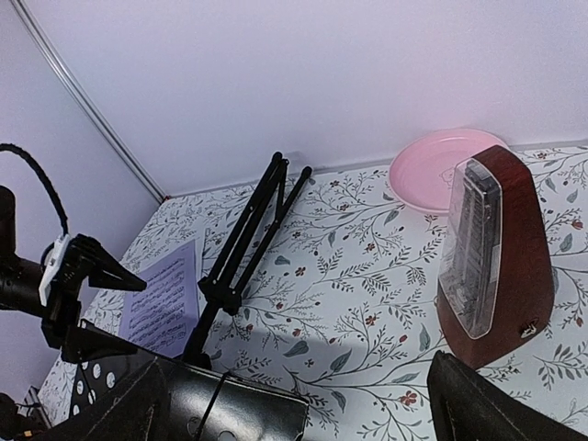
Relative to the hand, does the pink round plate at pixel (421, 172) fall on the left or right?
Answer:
Right.
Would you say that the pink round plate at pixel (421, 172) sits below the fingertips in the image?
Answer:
No.
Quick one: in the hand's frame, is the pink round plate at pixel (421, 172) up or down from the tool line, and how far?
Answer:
Down 4.6 centimeters.
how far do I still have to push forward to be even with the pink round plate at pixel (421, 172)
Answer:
39.8 centimeters.
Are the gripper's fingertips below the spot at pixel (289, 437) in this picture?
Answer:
No.
